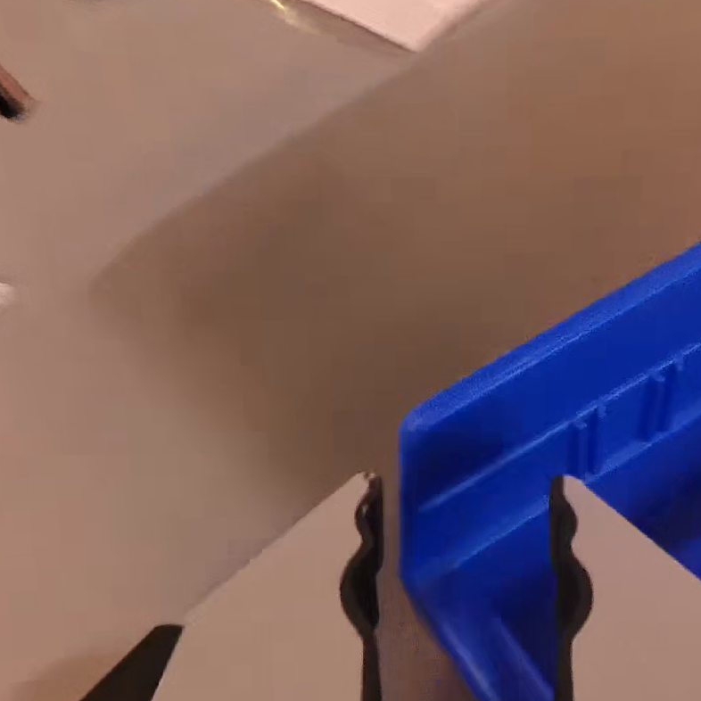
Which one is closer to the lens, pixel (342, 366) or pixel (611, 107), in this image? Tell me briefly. Pixel (342, 366), by the look of it.
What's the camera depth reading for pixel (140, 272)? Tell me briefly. Depth: 0.358 metres.
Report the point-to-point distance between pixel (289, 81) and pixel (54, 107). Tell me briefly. approx 0.125 metres
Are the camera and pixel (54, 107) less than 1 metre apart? yes
